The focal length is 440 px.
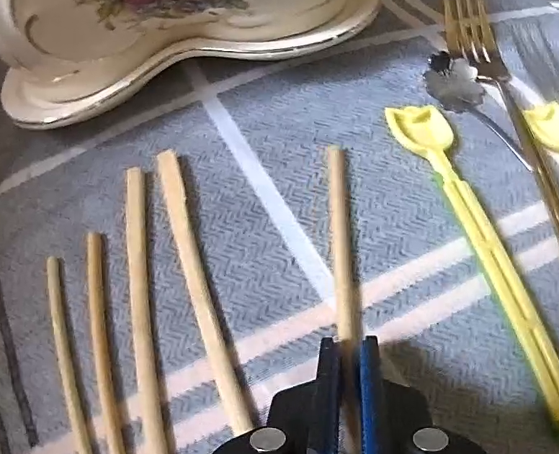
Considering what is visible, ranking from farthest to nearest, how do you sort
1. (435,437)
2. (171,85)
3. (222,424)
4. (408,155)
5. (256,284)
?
(171,85) → (408,155) → (256,284) → (222,424) → (435,437)

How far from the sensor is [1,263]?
0.157 metres

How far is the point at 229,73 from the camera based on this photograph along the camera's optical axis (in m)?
0.196

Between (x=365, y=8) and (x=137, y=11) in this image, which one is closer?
(x=137, y=11)

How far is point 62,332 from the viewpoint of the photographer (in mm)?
138

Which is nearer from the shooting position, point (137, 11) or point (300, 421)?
point (300, 421)

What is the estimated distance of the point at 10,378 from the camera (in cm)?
13.3

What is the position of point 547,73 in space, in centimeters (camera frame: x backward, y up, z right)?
(-17.9, 7.8, 12.8)

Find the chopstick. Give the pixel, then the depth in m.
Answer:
[343, 230], 0.147 m

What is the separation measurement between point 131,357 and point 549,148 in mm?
177

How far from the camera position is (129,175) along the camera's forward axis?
0.165 meters

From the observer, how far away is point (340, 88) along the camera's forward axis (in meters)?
0.183

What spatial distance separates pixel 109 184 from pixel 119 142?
0.022m

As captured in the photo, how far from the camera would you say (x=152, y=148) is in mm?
177

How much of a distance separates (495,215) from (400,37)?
10.7 centimetres

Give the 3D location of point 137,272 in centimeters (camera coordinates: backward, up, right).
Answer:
(-14.5, -1.5, -4.8)

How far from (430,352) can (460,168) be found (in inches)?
2.85

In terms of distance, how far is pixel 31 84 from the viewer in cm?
16.7
